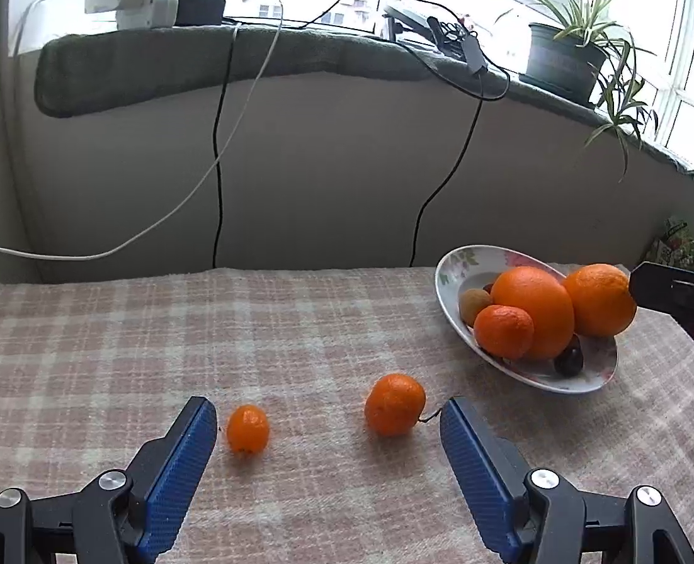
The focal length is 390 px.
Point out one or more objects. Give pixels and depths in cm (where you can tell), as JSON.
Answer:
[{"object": "padded windowsill", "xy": [211, 59], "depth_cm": 31.2}, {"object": "dark fruit", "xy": [568, 362], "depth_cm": 25.9}, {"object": "mandarin", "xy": [504, 331], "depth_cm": 22.8}, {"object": "potted plant", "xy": [570, 46], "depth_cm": 45.2}, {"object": "brownish fruit", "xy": [475, 306]}, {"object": "floral plate", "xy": [447, 276], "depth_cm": 31.6}]

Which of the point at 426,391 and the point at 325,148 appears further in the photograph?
the point at 325,148

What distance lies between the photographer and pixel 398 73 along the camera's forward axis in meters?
0.377

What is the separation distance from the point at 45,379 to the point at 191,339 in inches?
4.37

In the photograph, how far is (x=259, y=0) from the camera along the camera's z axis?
892mm

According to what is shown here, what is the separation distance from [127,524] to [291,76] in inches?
15.30

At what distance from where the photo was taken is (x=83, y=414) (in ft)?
0.601

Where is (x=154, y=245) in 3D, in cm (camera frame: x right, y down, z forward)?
(-22.2, -4.5, 41.0)

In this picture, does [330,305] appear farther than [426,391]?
Yes

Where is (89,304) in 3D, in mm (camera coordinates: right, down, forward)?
(-200, 15, 253)

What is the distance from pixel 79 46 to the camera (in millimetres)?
262

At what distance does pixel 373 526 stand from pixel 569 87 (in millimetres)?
654

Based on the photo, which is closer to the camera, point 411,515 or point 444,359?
point 411,515

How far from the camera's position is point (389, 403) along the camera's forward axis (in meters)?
0.203

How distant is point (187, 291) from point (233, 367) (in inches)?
3.26

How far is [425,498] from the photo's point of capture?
0.190m

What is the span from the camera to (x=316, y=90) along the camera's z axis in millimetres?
366

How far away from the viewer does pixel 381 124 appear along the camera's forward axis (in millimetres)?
408
